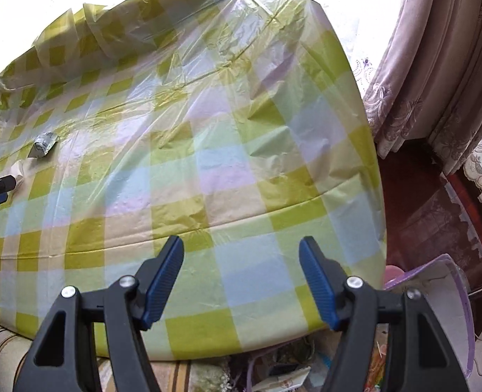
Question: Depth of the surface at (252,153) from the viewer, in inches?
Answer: 9.5in

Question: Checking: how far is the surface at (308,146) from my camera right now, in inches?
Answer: 8.5in

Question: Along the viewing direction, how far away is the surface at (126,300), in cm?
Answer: 6.4cm

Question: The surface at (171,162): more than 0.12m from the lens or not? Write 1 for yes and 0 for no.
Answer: 1

